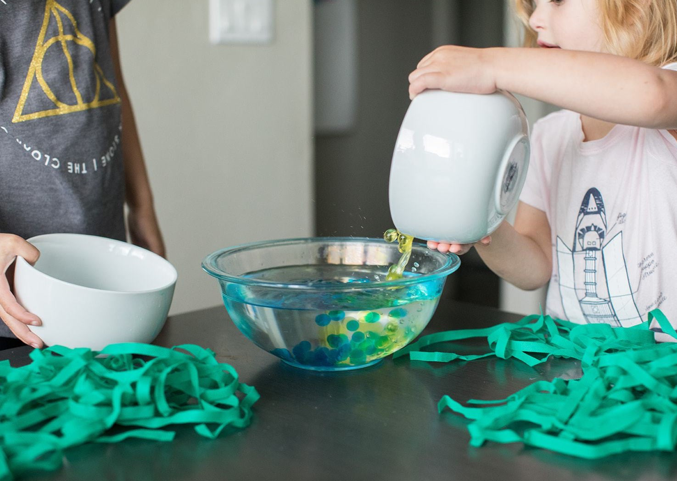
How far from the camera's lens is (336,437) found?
0.54 metres

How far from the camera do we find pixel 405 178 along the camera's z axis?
66 cm

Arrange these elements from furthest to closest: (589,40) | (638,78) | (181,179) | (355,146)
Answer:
(355,146), (181,179), (589,40), (638,78)

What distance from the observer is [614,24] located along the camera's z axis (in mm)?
922

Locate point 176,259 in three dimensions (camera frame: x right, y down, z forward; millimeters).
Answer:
(-438, 52, 1898)

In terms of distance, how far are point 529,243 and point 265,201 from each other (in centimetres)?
113

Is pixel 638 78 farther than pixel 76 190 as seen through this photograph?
No

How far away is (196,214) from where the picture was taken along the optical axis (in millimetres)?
1927

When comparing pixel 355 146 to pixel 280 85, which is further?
pixel 355 146

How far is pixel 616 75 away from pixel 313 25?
1.86m

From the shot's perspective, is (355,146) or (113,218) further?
(355,146)

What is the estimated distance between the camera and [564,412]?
1.77 ft

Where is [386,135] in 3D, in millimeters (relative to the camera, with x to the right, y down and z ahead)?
(187, -413, 2748)

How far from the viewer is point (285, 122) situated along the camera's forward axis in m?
2.08

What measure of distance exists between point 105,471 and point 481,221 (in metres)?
0.39

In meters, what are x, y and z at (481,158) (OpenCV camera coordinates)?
(0.13, -0.07, 0.63)

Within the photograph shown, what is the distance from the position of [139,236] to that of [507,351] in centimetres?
68

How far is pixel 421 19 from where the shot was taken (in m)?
2.71

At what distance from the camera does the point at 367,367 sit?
28.0 inches

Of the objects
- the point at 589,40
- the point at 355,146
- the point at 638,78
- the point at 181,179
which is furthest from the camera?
the point at 355,146

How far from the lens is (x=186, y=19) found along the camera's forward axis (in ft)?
5.96

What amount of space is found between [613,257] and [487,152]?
438 mm

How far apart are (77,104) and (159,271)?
0.36 meters
